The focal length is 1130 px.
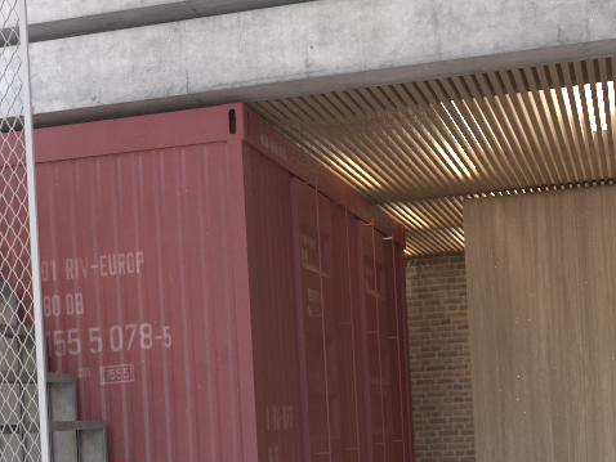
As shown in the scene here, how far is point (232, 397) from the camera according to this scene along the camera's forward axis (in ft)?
22.3

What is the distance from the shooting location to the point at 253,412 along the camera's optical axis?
672cm

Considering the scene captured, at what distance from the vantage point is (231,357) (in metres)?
6.84

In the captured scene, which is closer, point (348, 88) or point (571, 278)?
point (348, 88)

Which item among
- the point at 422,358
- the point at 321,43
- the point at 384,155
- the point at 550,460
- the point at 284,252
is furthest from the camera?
the point at 422,358

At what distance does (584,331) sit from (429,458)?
15.4ft

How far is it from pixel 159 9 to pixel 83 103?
2.42ft

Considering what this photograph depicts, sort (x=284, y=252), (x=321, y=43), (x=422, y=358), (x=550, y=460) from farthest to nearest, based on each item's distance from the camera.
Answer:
1. (x=422, y=358)
2. (x=550, y=460)
3. (x=284, y=252)
4. (x=321, y=43)

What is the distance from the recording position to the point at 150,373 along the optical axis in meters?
6.98

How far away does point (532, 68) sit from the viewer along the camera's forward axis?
7347mm

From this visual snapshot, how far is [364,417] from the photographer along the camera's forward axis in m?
9.44

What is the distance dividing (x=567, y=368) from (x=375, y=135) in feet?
10.1

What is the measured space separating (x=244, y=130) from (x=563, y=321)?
13.9 feet

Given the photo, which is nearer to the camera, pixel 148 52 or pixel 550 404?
pixel 148 52

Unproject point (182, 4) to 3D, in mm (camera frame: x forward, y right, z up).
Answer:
(7177, -753, 1342)

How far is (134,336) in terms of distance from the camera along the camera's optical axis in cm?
703

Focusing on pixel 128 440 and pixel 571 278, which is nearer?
pixel 128 440

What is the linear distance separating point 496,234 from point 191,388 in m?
4.28

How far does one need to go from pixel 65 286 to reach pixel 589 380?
4909 millimetres

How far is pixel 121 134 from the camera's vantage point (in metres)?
7.23

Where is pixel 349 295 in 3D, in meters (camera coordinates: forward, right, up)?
(8.63, 0.32, -0.49)

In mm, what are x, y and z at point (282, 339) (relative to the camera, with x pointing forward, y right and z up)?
(7472, -166, -715)

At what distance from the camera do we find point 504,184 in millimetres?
10141
